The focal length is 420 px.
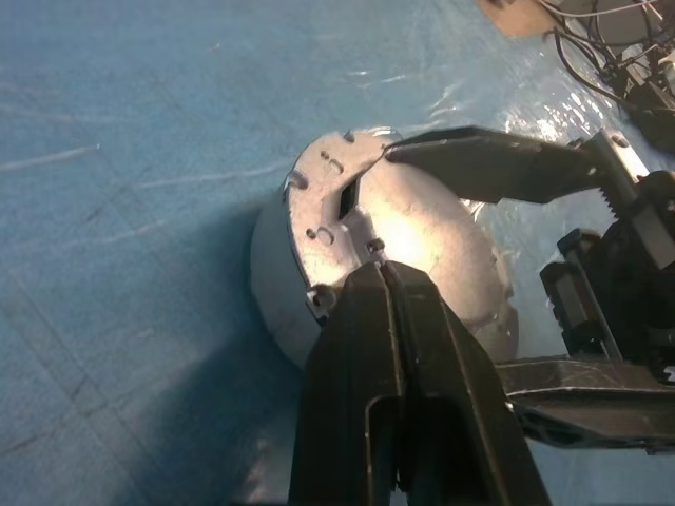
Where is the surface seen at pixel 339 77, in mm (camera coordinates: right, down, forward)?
(1, -98, 229)

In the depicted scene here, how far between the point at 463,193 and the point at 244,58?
4.76 inches

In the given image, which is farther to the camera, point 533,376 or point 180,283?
point 180,283

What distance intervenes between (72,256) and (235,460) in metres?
0.07

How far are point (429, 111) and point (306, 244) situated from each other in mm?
188

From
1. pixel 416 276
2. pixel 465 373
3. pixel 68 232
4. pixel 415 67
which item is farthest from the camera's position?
pixel 415 67

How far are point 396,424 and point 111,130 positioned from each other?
0.13 m

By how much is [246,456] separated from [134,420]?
0.03 metres

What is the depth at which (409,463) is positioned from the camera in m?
0.07

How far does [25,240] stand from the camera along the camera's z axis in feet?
0.35

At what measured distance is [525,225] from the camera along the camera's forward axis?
26.5 cm

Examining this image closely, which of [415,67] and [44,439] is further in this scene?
[415,67]

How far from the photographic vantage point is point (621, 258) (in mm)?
132

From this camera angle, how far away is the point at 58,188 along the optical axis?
0.12 metres

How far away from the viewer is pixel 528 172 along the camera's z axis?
147 millimetres

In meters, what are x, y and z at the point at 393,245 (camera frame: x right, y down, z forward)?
(0.017, -0.003, 0.121)

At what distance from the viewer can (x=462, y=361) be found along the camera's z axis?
65mm

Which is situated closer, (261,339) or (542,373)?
(542,373)

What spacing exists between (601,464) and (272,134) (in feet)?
0.69

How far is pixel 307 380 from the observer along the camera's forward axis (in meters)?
0.07

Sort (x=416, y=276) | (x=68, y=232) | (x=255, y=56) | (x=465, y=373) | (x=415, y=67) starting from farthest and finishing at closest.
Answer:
(x=415, y=67) > (x=255, y=56) > (x=68, y=232) > (x=416, y=276) > (x=465, y=373)

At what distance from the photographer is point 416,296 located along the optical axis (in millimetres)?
79

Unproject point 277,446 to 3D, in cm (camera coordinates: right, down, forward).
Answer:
(-1.6, 5.3, 11.7)
